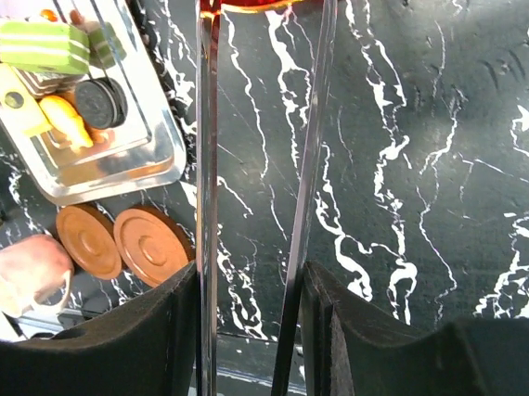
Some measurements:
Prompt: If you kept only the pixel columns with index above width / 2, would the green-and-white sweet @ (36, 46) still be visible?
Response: No.

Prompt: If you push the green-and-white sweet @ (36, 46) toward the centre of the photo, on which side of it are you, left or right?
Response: Left.

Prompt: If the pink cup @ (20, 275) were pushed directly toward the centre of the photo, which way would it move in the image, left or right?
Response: Right.

